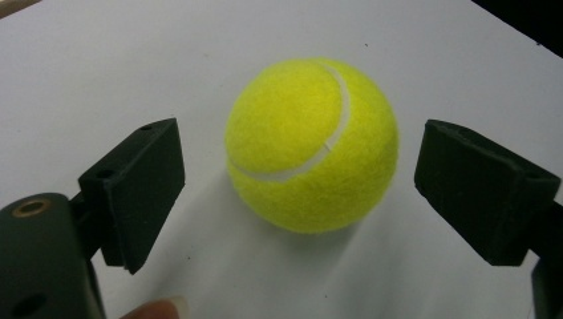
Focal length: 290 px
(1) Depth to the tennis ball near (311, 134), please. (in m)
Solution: 0.084 m
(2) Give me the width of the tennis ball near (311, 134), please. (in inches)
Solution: 2.3 in
